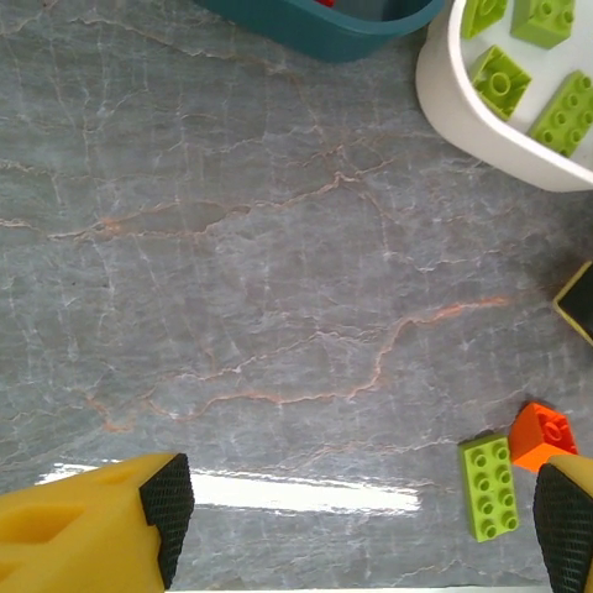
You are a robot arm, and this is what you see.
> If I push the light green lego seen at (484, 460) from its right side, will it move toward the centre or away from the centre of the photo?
toward the centre
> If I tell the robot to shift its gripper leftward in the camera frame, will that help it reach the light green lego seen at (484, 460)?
no
